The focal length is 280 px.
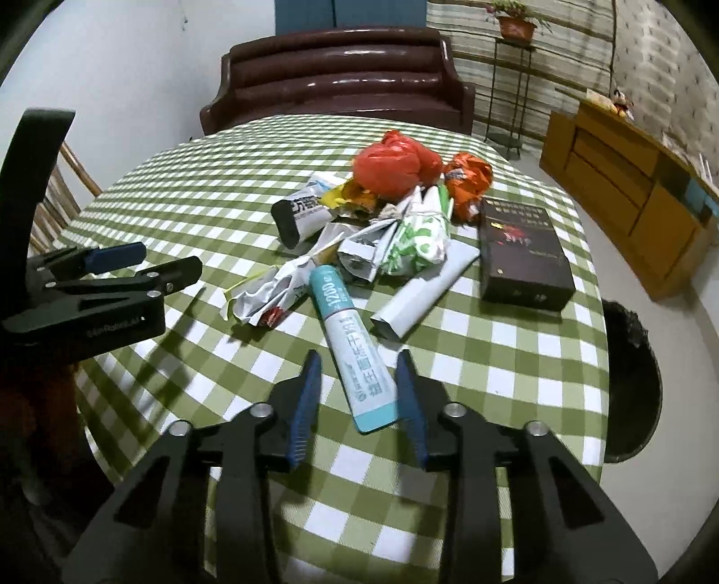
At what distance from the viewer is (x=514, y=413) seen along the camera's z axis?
0.336 ft

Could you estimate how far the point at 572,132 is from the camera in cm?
112.8

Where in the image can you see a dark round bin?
[629,382]

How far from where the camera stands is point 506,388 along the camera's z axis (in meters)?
0.11

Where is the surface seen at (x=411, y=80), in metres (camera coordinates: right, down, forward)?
(0.386, -1.570, 1.611)

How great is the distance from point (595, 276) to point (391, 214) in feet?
0.53

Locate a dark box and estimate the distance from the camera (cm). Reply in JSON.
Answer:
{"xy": [521, 252], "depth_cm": 13.9}

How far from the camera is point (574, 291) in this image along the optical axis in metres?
0.12

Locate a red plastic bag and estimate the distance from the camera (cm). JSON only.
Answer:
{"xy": [391, 166], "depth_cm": 17.8}

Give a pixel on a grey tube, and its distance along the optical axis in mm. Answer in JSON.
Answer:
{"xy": [427, 288], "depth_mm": 144}

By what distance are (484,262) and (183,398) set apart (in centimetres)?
18.6

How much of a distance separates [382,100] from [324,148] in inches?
67.28

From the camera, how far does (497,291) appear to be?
0.14 m

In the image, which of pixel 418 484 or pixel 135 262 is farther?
pixel 135 262

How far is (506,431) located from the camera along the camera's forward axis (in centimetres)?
6.8

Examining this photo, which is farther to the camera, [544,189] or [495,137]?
[495,137]

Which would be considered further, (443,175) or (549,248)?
(443,175)

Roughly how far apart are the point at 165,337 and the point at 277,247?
0.10 meters

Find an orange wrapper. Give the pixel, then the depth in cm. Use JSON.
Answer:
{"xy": [470, 179], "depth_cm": 18.2}

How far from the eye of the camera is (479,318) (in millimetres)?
139

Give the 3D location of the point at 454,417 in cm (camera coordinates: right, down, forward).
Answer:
(2.8, 3.7, 7.2)

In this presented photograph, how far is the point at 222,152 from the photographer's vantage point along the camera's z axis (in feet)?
1.18
